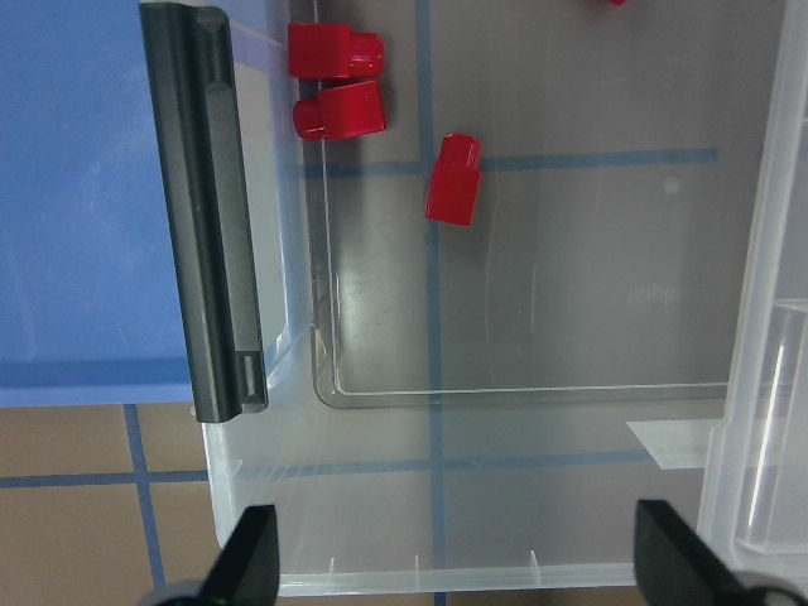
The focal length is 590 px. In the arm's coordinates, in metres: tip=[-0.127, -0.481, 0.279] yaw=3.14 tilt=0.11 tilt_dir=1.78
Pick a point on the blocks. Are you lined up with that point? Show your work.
Blocks: at (456, 176)
Going straight down, the gripper lands at: (417, 298)
Error right in the picture ~ 0.026 m
Error up in the picture ~ 0.088 m
Picture right, in the arm's axes = (cos(yaw), sin(yaw)) = (cos(3.14), sin(3.14)) = (-1.000, 0.002)
Picture up, in the arm's axes = (-sin(yaw), cos(yaw)) = (-0.002, -1.000)
Move = error right * picture right + error up * picture up = 0.026 * (-1.000, 0.002) + 0.088 * (-0.002, -1.000) = (-0.026, -0.088) m
New position = tip + move = (-0.127, -0.481) + (-0.026, -0.088) = (-0.153, -0.569) m
Distance to move = sqrt((-0.026)**2 + (-0.088)**2) = 0.092 m
Lined up (within 0.02 m)? 0.092 >= 0.02, so no
